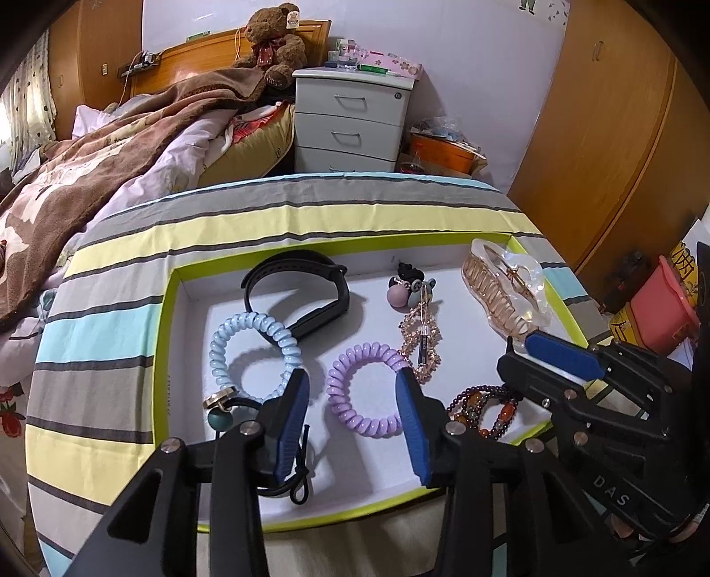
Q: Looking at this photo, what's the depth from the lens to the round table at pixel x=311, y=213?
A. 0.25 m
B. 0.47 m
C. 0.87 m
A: A
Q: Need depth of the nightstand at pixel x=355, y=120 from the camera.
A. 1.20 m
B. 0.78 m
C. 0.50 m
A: B
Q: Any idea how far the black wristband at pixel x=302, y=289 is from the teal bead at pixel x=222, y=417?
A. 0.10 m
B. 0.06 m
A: A
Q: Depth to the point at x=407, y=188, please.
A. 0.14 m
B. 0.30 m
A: B
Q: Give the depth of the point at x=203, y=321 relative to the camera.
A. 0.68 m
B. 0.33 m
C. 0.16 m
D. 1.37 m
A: C
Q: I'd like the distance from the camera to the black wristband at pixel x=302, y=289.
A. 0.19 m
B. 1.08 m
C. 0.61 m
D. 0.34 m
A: A
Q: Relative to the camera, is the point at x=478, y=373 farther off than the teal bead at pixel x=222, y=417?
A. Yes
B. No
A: A
